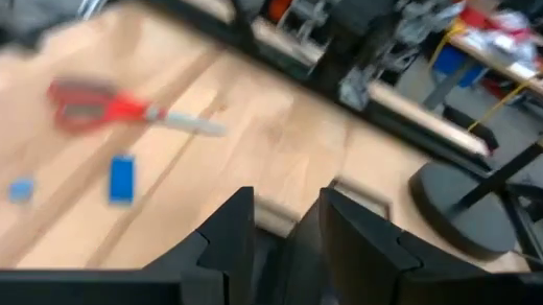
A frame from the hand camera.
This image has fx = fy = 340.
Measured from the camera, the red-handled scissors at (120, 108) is 0.355 meters away.
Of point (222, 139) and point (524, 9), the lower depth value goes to point (222, 139).
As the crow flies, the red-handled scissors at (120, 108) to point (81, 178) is 0.097 meters.
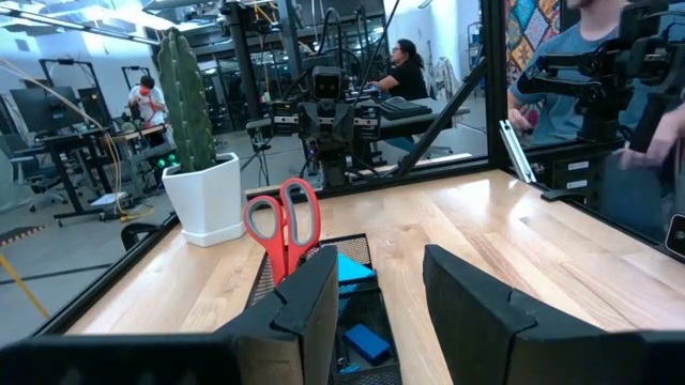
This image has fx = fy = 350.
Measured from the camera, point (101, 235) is 3.663 meters away.
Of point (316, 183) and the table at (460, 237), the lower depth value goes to the table at (460, 237).
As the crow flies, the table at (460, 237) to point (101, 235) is 4.218 meters.
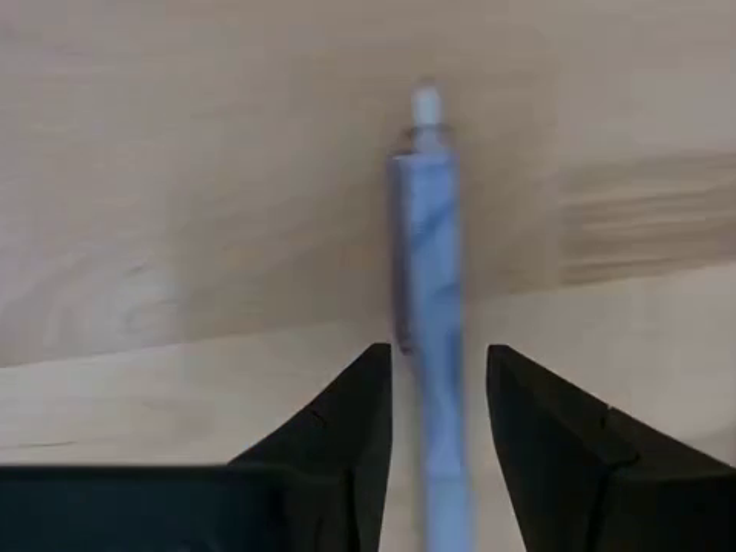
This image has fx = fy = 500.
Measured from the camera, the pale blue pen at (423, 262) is 0.106 meters away.
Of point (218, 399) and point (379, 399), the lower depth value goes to point (379, 399).
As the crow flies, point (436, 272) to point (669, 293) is 0.057 meters.
